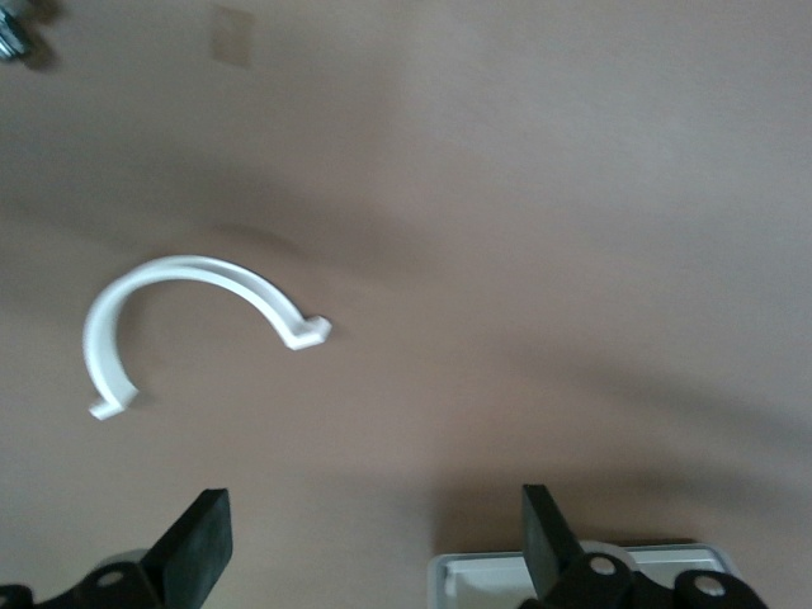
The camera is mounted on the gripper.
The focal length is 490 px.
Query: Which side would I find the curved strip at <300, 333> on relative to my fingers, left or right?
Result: For the curved strip at <300, 333>, it's left.
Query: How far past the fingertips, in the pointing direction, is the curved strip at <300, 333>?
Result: The curved strip at <300, 333>: 19.6 centimetres.
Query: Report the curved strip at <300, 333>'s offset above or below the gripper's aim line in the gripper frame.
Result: The gripper should go 2.8 centimetres up.
